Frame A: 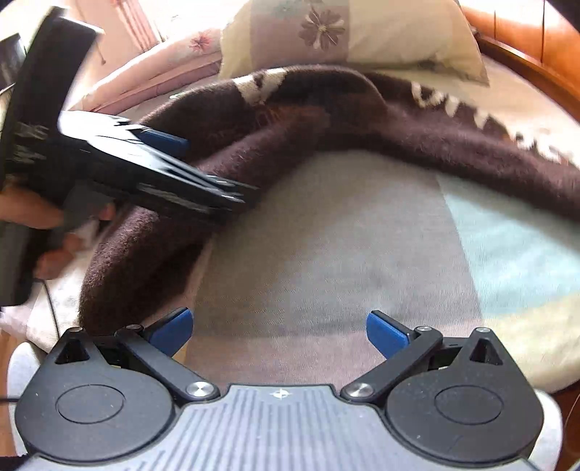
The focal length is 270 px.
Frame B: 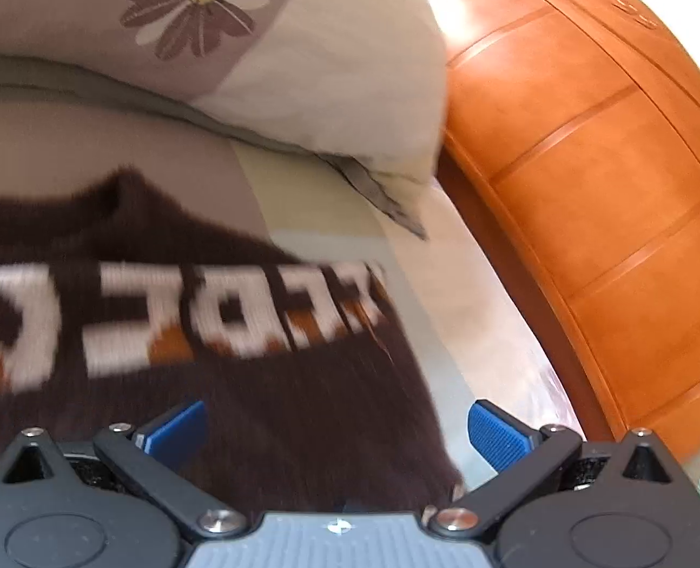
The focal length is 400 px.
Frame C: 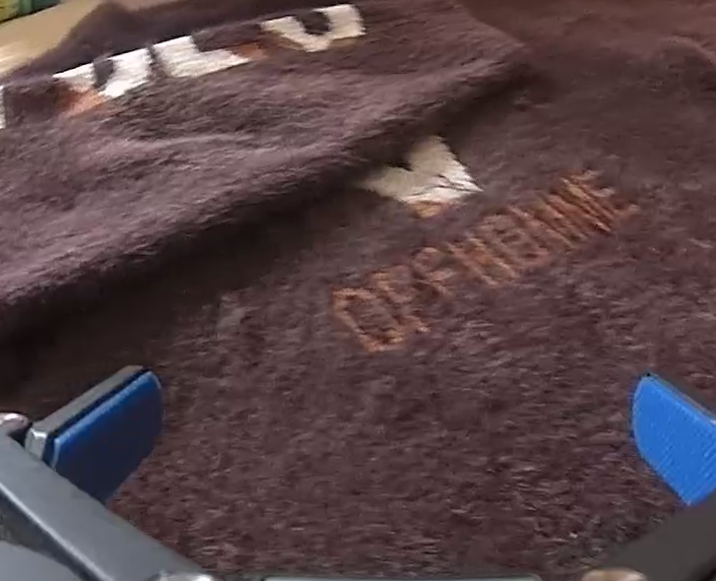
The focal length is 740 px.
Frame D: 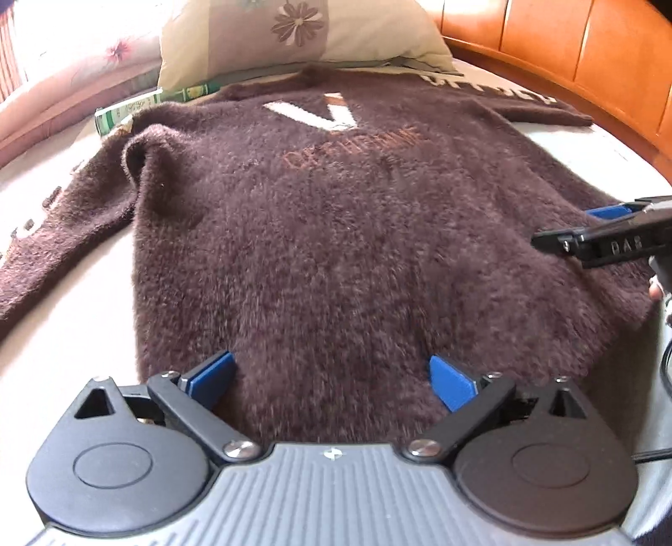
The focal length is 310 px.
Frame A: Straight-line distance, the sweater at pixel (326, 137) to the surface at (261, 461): 34 cm.
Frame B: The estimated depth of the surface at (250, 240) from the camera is 23 cm.
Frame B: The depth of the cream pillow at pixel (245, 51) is 25 cm.
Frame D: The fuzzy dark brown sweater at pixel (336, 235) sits 19 cm from the camera.
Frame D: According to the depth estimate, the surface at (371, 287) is 17 cm from the camera.
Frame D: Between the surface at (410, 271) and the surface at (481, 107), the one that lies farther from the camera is the surface at (481, 107).
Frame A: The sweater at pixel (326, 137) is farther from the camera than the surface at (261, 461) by 29 cm.
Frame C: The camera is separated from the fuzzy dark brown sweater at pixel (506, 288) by 28 cm.
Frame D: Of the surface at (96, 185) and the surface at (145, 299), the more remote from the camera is the surface at (96, 185).
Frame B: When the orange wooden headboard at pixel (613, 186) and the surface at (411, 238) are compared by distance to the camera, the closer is the surface at (411, 238).
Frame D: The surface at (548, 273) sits 17 cm from the camera.
